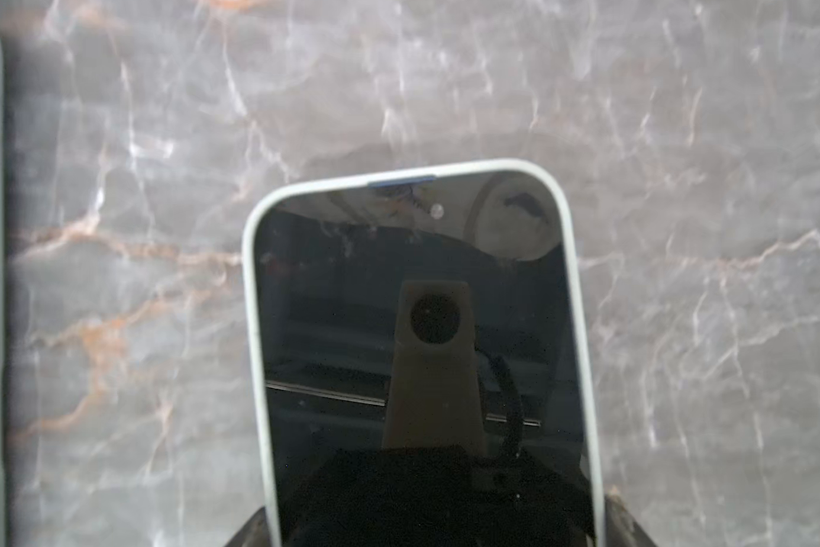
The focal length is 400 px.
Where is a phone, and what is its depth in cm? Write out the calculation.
Pixel: (420, 353)
Opposite edges: (260, 443), (593, 410)
Apparent size = sqrt((593 - 260)**2 + (443 - 410)**2) = 335 px
Actual size ~ 7.5 cm
Depth = focal length * actual size / apparent size = 400 * 7.5 / 335 = 9.0 cm
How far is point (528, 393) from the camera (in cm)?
8.9
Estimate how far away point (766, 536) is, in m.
0.099
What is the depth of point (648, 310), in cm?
10.2
